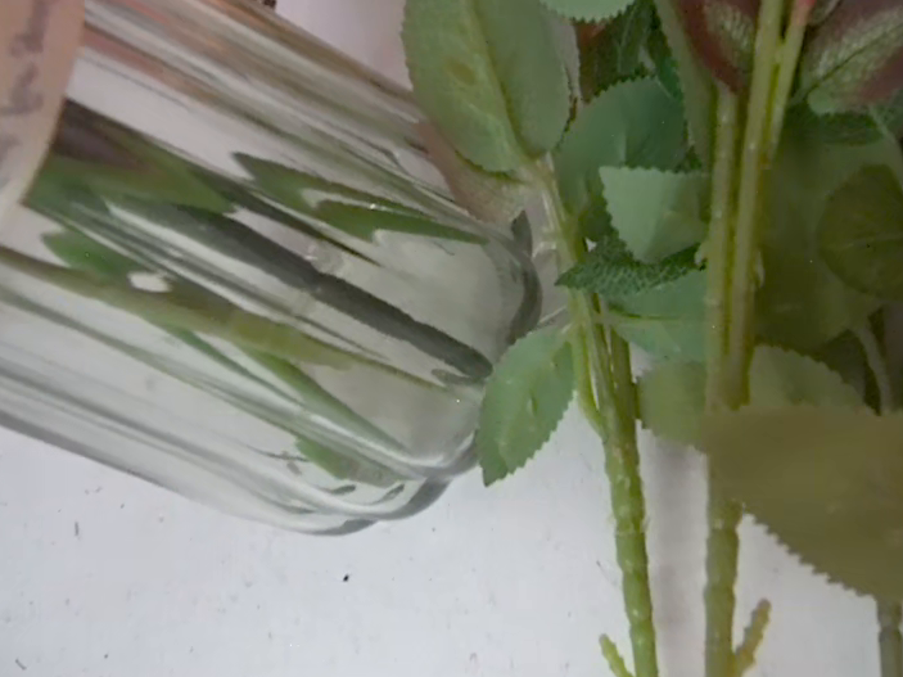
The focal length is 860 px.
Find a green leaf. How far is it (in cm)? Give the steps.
Pixel: (899, 508)
Endpoints: (857, 591), (881, 415)
Span in pixels = √((881 − 857)² + (591 − 415)²) = 178 px
Physical span ≈ 2.9 cm
Distance from the camera = focal length × physical span / span in pixels = 860 × 2.9 / 178 = 14.0 cm
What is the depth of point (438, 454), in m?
0.202
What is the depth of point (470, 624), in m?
0.212
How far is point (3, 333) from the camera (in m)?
0.131
